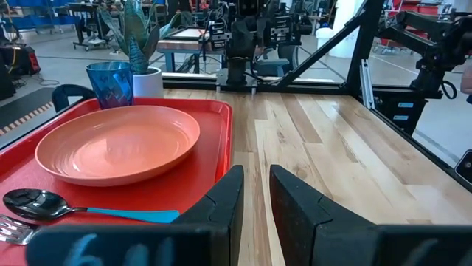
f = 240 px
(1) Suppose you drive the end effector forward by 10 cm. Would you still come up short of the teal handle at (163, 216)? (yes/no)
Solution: Yes.
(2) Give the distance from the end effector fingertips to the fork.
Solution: 30 cm.
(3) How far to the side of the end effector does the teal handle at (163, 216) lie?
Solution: Left: 10 cm.
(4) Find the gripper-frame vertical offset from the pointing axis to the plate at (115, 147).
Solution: Down: 11 cm.
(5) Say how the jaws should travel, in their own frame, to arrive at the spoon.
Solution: Left: 24 cm, down: 11 cm and forward: 13 cm.
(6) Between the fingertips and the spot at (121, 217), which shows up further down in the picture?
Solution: The spot at (121, 217).
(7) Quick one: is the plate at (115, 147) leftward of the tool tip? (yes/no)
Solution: Yes.
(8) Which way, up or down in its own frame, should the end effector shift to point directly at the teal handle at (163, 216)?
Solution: Down.
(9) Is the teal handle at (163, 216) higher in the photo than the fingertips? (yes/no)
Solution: No.
